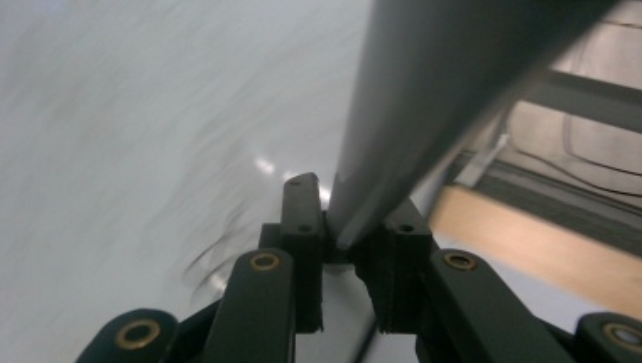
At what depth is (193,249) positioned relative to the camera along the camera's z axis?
0.141 m

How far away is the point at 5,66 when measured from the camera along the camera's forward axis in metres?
0.221

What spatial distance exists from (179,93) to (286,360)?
147 mm

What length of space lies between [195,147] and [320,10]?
0.078 m

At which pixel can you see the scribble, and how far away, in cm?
(212,255), 13.7 cm

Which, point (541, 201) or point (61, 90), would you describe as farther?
point (541, 201)

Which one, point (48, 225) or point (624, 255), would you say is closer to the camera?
point (48, 225)

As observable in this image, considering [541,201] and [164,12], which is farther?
[541,201]

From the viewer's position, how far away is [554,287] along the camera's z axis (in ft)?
0.886

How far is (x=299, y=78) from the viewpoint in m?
0.148

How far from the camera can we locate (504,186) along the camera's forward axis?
55.55 inches

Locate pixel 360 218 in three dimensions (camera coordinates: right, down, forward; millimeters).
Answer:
(9, 8, 82)

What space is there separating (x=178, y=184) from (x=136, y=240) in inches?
1.16

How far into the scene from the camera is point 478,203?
0.360 meters

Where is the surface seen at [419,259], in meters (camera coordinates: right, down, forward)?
(0.020, 0.016, 0.076)

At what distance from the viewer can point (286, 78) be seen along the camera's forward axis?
0.490 ft

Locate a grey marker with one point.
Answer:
(389, 140)

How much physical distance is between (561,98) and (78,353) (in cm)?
162.6

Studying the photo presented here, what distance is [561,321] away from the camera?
0.812 feet
